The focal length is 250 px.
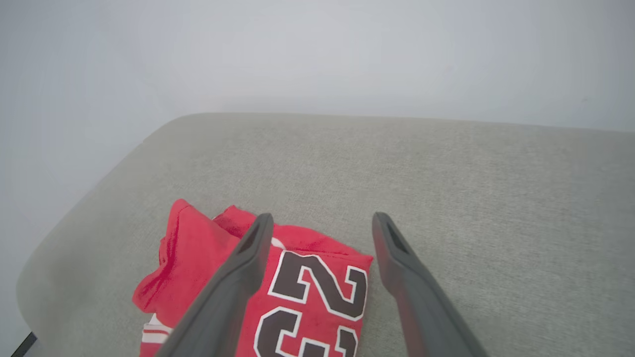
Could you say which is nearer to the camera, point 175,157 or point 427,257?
point 427,257

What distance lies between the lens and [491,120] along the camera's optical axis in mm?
495

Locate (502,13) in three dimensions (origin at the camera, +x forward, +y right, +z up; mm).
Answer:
(366, 294, 259)

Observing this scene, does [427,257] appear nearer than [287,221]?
Yes

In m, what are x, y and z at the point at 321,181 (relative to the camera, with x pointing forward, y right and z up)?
(0.335, 0.009, -0.004)

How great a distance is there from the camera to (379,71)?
52.0 cm

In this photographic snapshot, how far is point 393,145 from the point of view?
352mm

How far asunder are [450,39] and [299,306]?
48.8 centimetres

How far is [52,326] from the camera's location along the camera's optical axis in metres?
0.331

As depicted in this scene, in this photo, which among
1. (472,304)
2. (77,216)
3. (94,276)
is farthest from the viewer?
(77,216)

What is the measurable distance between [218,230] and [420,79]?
18.79 inches

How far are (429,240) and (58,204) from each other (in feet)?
3.065

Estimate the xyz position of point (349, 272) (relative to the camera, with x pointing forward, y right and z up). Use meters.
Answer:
(0.209, 0.029, -0.081)

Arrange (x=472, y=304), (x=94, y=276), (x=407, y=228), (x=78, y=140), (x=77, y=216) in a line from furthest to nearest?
(x=78, y=140), (x=77, y=216), (x=94, y=276), (x=407, y=228), (x=472, y=304)

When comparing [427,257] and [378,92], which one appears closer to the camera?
[427,257]

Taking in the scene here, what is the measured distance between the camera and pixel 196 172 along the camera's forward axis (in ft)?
1.483

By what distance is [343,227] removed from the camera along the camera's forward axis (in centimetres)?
27.6

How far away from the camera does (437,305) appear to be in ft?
0.211

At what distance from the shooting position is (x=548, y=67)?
0.389 m

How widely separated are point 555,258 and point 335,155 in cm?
26.3

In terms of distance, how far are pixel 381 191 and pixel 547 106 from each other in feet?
1.314

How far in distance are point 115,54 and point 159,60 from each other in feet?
0.432

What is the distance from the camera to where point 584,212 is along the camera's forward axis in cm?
22.4
